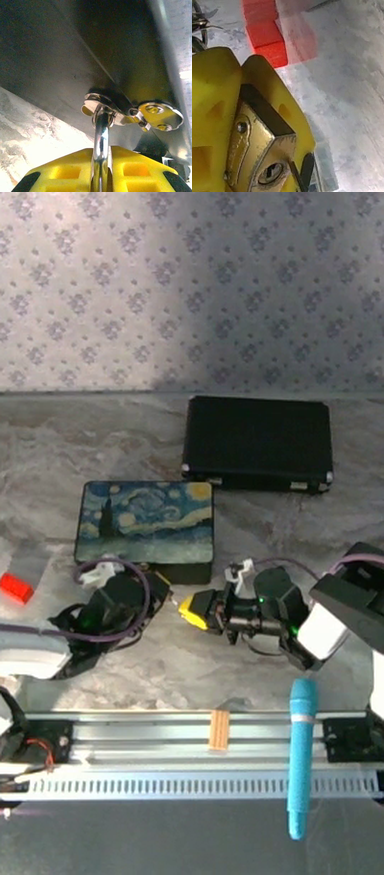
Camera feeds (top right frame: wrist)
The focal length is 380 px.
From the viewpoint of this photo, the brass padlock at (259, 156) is 4.0 inches away.
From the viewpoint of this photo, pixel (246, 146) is 4.1 inches away.
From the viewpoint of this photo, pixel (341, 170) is 10.2 inches away.
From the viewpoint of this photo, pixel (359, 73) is 6.4 inches away.
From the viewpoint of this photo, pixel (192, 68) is 4.4 inches away.
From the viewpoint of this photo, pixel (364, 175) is 7.9 inches away.
